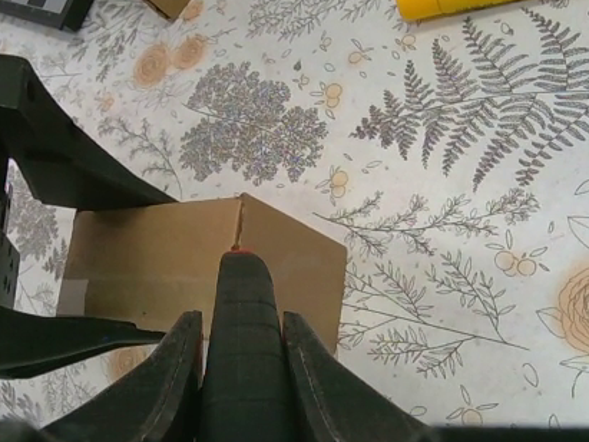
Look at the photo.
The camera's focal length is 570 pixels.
the spot at x=509, y=0 depth ... 31.2 centimeters
the spot at x=194, y=349 camera distance ... 11.3 centimeters
true distance the spot at x=509, y=0 to the spot at x=502, y=35 ... 1.8 centimeters
the spot at x=162, y=201 camera distance ... 27.0 centimeters
measured depth of the spot at x=456, y=135 ... 30.9 centimeters
